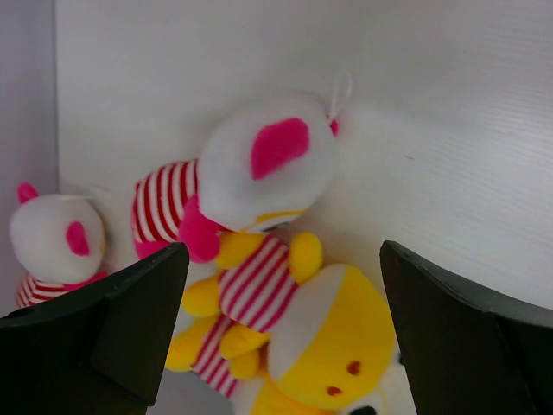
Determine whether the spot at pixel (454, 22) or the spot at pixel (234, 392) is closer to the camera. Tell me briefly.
Going with the spot at pixel (454, 22).

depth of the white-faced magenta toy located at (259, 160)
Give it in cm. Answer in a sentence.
It's 18.0 centimeters away.

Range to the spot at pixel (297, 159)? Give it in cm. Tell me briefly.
Around 19.2 centimeters.

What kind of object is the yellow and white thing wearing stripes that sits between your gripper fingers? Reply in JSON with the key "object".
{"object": "plush toy"}

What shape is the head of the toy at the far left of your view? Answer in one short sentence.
Its head is round.

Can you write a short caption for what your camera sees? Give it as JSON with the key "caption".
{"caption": "Soft toys in striped outfits lying on a pale surface beneath a dark two-fingered gripper"}

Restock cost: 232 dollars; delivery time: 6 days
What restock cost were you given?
232 dollars

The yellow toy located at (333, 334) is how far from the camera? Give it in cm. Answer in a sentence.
It's about 24.5 centimeters away.

